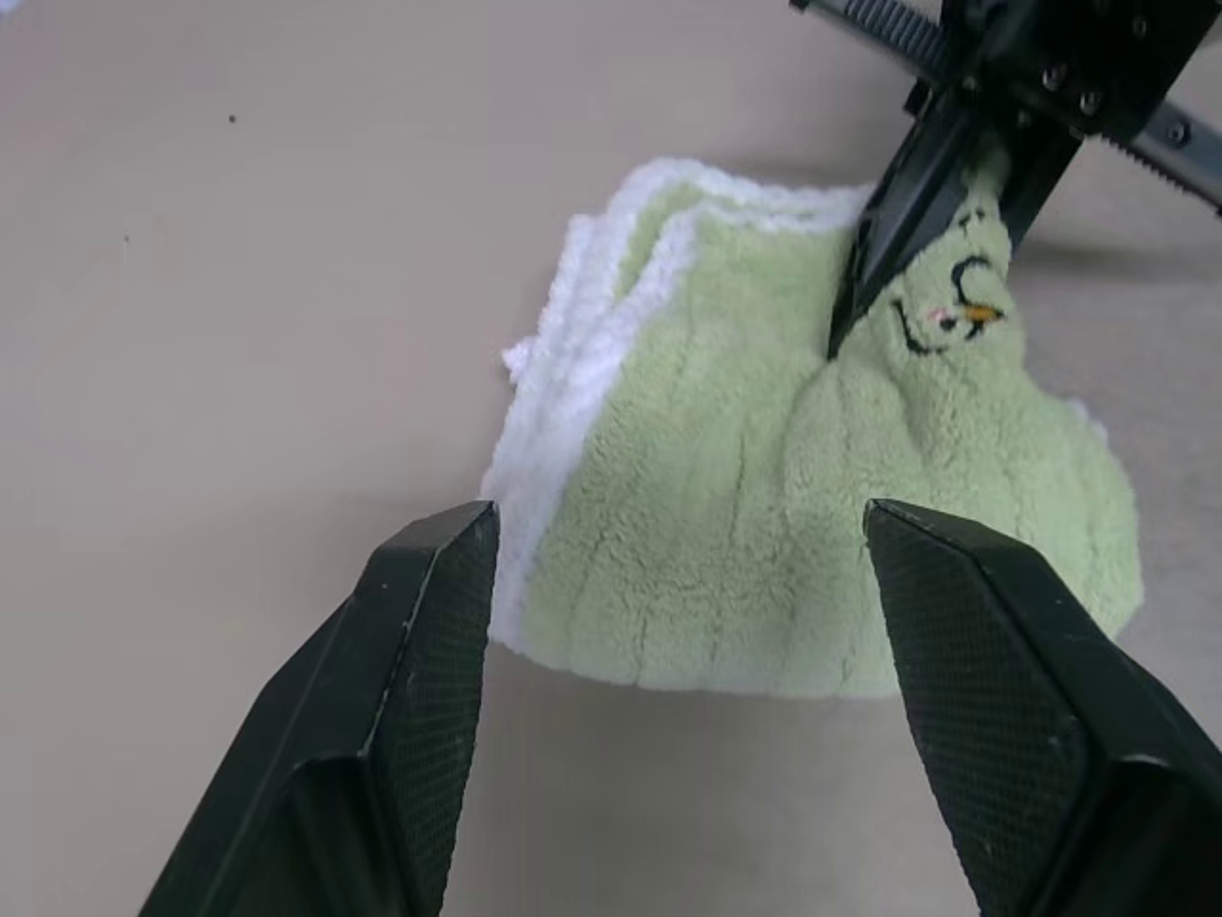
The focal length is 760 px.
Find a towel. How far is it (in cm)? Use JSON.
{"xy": [690, 463], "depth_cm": 16.3}
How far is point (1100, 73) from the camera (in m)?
0.154
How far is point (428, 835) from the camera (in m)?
0.071
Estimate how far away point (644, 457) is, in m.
0.164
